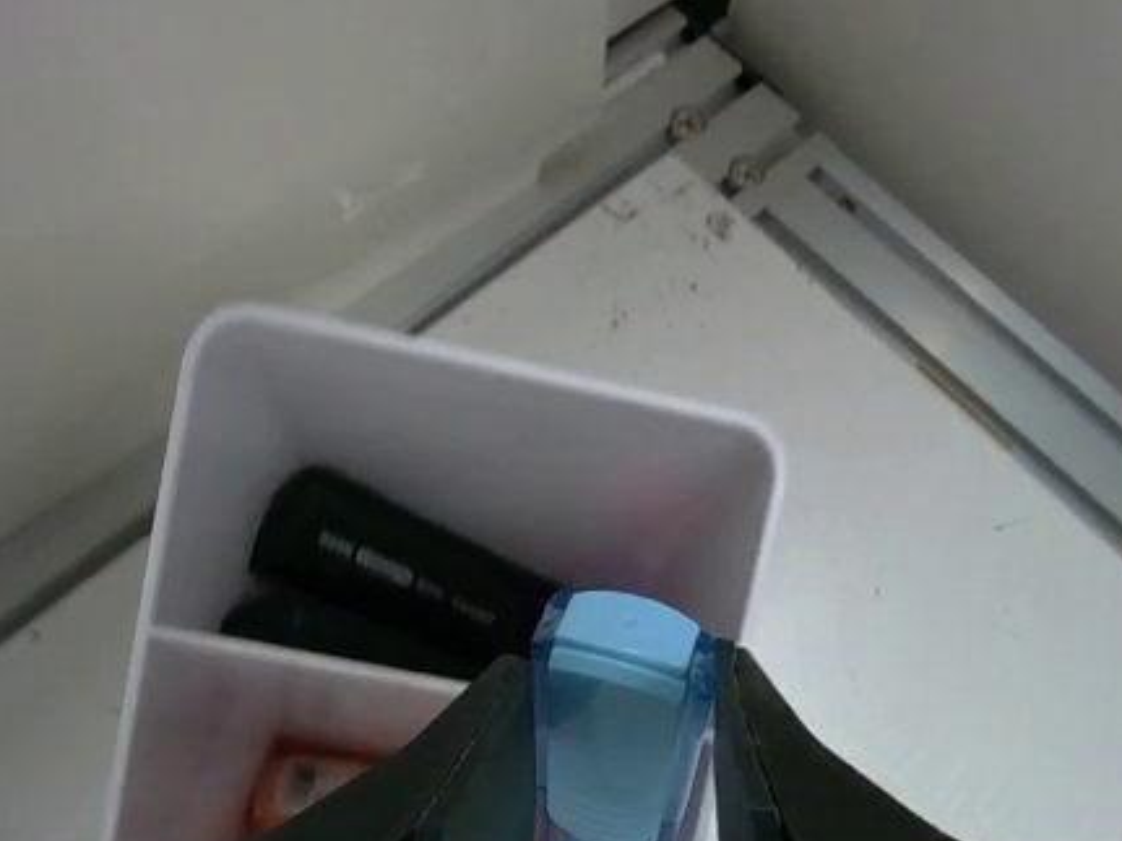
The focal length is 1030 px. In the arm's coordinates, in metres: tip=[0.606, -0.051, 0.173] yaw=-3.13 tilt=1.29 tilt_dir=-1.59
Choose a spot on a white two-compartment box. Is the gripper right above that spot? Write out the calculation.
White two-compartment box: at (602, 485)
Where the gripper would land: (627, 676)
Offset right in the image ≈ -0.002 m
Offset up in the image ≈ 0.048 m
Image right, in the arm's axes = (cos(yaw), sin(yaw)) = (cos(-3.13), sin(-3.13)) = (-1.000, -0.012)
Image up, in the arm's axes = (-sin(yaw), cos(yaw)) = (0.012, -1.000)
Move = offset right × image right + offset up × image up = -0.002 × (-1.000, -0.012) + 0.048 × (0.012, -1.000) = (0.003, -0.048) m
Target = tip + move = (0.606, -0.051) + (0.003, -0.048) = (0.609, -0.099) m
Distance to move = √(0.003² + (-0.048)²) = 0.048 m
Lined up (within 0.02 m)? 0.048 ≥ 0.02, so no
